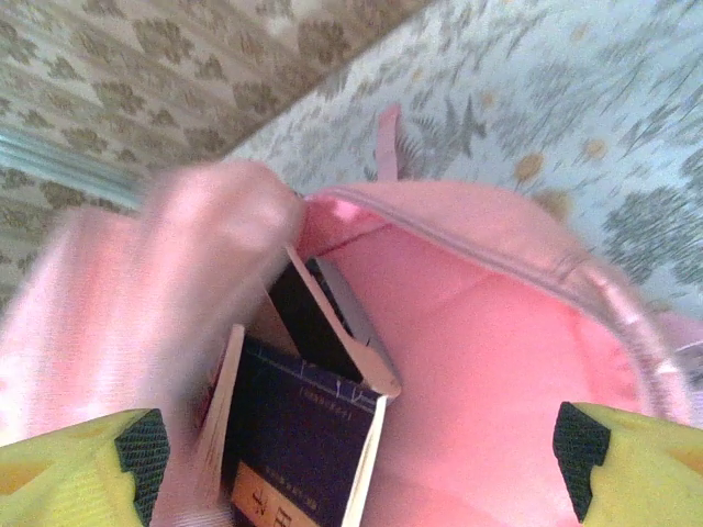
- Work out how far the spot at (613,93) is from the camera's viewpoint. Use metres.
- 0.290 m
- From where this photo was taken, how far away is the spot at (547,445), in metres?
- 0.246 m
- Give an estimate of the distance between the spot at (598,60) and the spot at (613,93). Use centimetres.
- 3.2 cm
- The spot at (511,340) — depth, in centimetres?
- 27.6 cm
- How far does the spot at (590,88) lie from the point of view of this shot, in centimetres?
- 30.3 cm
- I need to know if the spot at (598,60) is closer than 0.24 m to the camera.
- no
